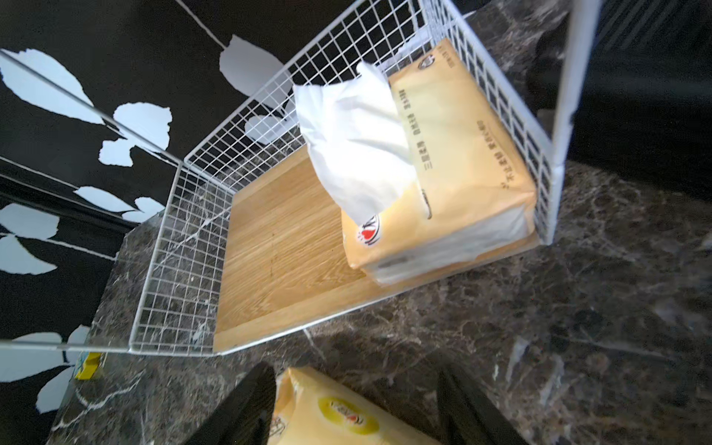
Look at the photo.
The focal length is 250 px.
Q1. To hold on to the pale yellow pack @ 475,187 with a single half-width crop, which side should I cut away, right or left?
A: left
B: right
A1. A

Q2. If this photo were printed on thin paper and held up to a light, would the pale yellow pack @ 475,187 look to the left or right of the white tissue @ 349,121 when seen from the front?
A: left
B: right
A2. B

